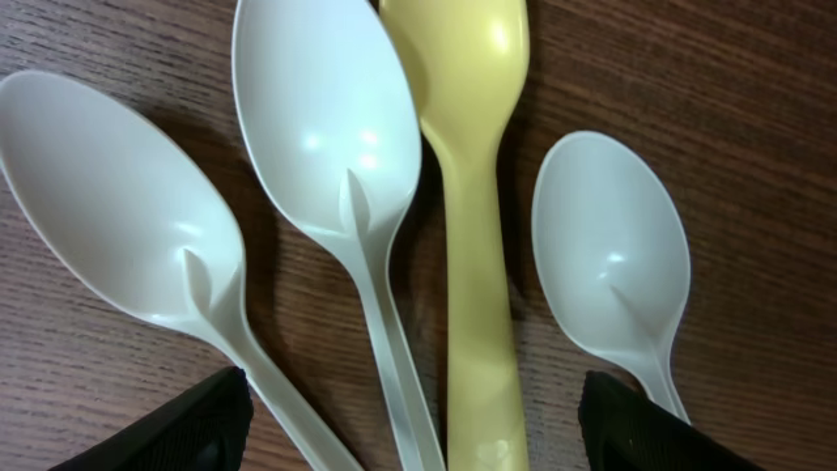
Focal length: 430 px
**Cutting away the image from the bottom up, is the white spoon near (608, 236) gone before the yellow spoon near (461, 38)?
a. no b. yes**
b. yes

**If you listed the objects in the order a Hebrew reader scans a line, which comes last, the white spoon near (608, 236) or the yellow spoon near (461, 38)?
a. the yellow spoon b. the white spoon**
a. the yellow spoon

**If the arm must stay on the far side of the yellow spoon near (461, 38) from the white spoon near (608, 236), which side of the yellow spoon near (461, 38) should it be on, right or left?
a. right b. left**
b. left

